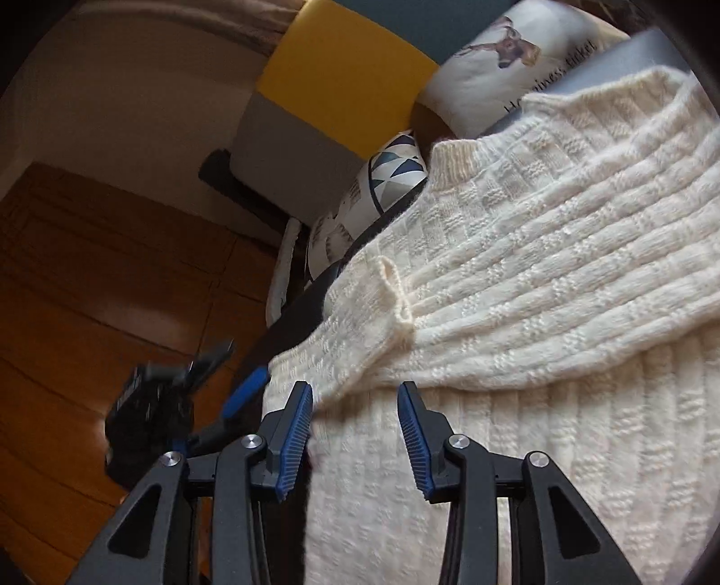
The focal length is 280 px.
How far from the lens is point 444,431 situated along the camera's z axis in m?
0.08

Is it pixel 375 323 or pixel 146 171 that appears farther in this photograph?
pixel 146 171

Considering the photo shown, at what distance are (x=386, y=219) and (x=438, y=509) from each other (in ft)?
1.02

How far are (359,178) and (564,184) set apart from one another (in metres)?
0.64

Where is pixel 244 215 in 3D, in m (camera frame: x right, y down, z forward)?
(-0.594, -0.533, 1.347)

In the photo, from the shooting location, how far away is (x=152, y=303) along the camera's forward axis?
3.404 ft

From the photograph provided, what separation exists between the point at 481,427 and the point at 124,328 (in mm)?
1341

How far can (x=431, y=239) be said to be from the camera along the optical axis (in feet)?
0.70

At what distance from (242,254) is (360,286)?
135.5cm

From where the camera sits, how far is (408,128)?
0.63 meters

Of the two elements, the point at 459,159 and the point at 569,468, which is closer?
the point at 569,468

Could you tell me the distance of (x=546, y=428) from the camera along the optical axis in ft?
0.32

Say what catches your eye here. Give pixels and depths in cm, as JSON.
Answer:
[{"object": "sweater", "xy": [540, 248], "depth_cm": 12.2}, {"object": "cuff", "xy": [401, 306], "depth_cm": 19.1}]

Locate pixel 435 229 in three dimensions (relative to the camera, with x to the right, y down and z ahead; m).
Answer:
(0.065, -0.068, 0.210)

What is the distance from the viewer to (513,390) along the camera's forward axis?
0.391ft

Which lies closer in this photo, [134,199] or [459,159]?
[459,159]

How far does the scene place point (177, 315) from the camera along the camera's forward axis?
1.10m

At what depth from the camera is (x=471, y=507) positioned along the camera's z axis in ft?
0.16
